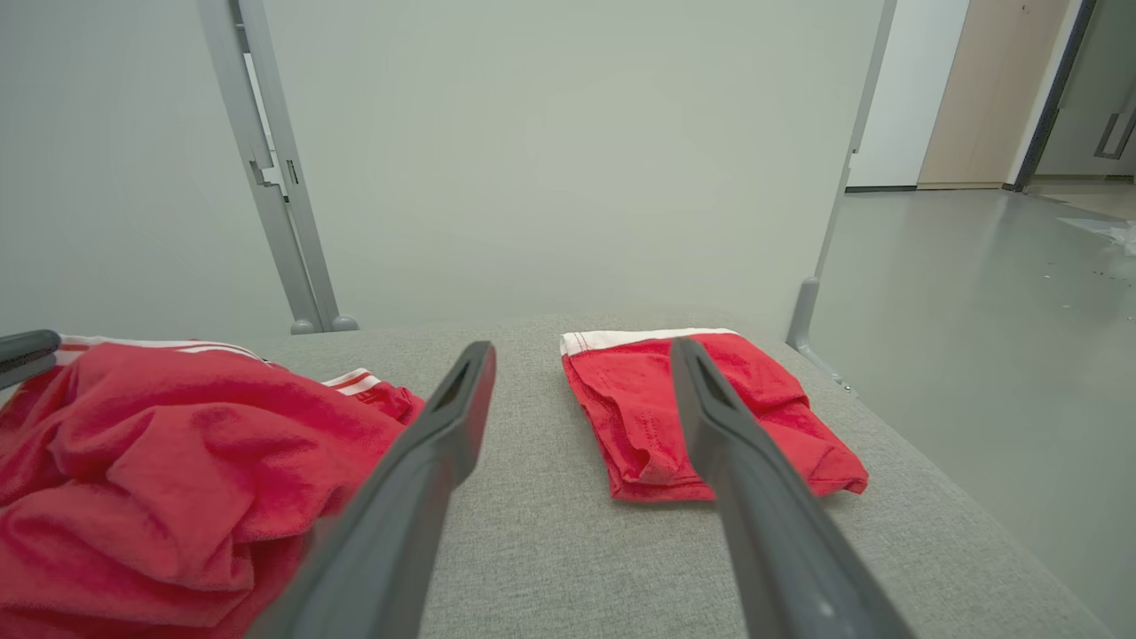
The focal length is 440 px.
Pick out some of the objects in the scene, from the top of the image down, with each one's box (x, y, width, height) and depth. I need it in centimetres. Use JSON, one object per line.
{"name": "beige door", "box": [919, 0, 151, 188], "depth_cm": 288.1}
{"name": "red towel", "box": [561, 328, 307, 173], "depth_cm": 30.9}
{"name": "red towel", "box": [0, 338, 422, 299], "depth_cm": 15.2}

